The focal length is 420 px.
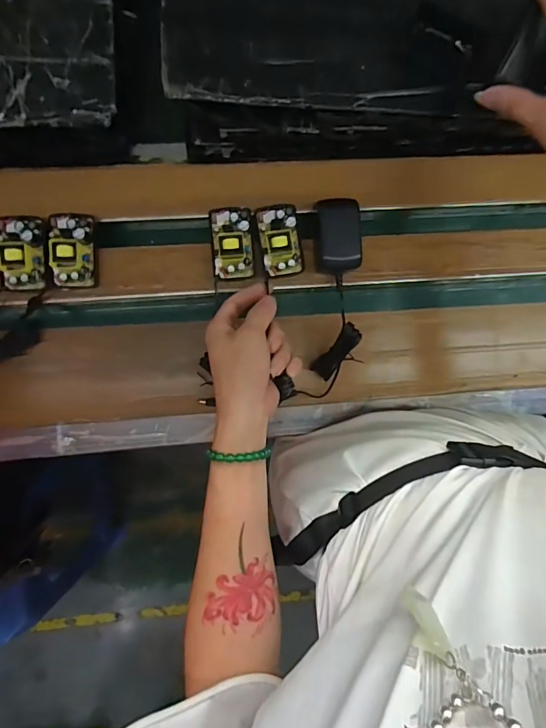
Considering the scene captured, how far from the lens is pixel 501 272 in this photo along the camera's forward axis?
0.477 m

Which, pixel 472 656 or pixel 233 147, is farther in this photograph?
pixel 233 147

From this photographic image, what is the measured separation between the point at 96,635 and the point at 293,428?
3.802ft

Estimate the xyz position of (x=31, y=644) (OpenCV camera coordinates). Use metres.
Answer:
(-0.669, 0.775, 1.151)

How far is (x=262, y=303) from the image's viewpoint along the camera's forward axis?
386 mm

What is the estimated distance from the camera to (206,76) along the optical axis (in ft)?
1.137

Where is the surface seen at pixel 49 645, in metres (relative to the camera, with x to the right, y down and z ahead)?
(-0.630, 0.793, 1.172)

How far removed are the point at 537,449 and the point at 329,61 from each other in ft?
1.247

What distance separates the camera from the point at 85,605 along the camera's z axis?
1168mm

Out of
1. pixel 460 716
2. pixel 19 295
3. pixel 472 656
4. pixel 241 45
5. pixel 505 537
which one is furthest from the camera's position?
pixel 19 295

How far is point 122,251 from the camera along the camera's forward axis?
404 mm

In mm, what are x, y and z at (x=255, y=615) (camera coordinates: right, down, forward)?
(-14, 196, 323)

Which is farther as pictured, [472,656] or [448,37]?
[448,37]

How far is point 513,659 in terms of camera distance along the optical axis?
0.188 m

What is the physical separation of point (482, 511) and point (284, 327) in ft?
0.896

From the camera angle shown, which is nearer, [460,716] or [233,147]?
[460,716]

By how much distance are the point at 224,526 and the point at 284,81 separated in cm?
37.3

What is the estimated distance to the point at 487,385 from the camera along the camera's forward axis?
19.76 inches

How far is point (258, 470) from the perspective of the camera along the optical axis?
35.0 centimetres

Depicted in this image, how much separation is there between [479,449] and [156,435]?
0.328 meters

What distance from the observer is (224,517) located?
334 mm

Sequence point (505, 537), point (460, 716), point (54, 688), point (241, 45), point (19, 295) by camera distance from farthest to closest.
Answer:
point (54, 688) > point (19, 295) > point (241, 45) > point (505, 537) > point (460, 716)

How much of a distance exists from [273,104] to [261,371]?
0.748 feet
